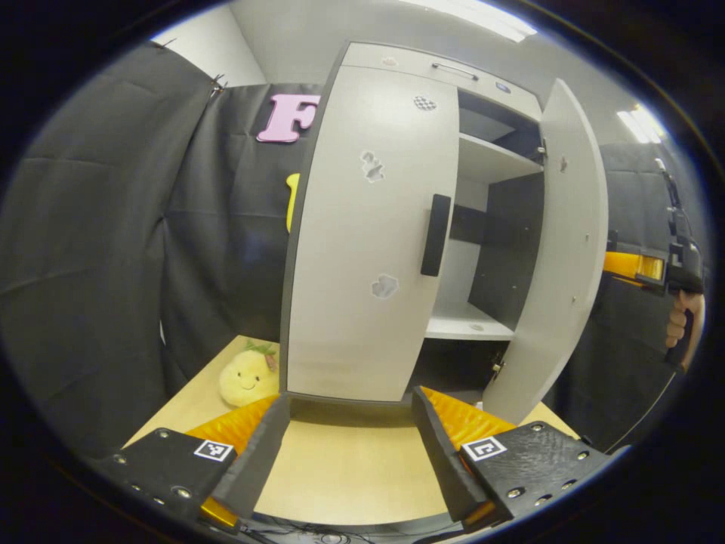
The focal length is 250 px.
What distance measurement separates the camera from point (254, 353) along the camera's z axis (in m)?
0.520

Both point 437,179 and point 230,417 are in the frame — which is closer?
point 230,417

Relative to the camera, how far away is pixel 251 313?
0.879 metres

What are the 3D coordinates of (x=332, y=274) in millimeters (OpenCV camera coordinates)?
(-51, 5, 412)

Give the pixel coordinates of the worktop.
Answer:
[334,468]

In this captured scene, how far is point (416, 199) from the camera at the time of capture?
1.285 ft

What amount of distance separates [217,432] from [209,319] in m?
0.961

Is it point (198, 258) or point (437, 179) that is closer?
point (437, 179)

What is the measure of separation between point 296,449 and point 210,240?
0.856 m

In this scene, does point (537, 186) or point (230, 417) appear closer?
point (230, 417)

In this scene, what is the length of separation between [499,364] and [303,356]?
493 millimetres

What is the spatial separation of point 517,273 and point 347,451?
0.651 metres

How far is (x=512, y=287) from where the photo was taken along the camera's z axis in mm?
539

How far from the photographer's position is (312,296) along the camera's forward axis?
0.418 m

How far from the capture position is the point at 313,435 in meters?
0.471

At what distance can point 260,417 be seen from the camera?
0.102m

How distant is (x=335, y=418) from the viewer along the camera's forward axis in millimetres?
552

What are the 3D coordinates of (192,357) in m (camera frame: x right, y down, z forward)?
(-0.775, 0.449, 0.843)
